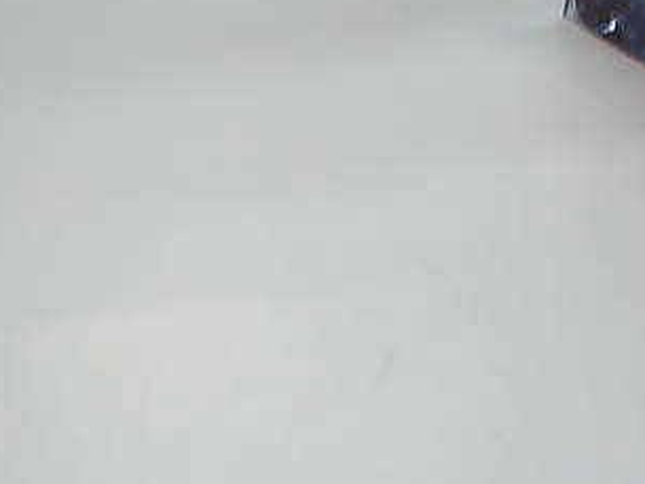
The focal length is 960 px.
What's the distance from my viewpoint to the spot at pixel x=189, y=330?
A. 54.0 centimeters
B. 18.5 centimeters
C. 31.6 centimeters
C
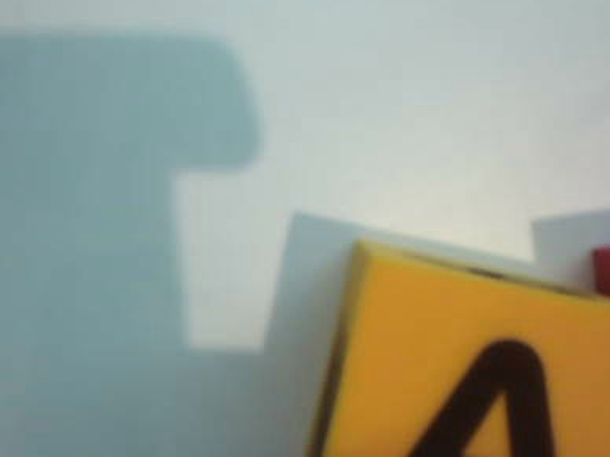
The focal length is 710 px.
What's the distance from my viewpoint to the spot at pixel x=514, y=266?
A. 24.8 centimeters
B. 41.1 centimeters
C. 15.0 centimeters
C
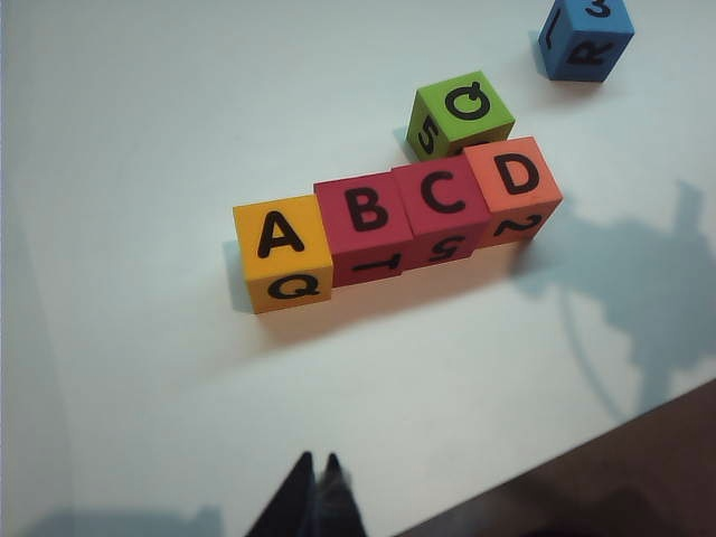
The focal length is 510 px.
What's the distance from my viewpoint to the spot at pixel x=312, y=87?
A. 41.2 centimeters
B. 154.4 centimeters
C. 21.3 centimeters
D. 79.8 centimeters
A
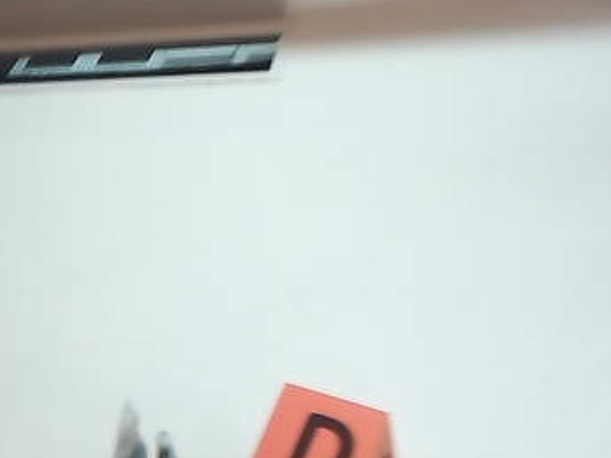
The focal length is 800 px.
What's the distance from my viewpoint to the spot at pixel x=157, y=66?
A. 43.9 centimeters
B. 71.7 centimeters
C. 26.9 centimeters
B
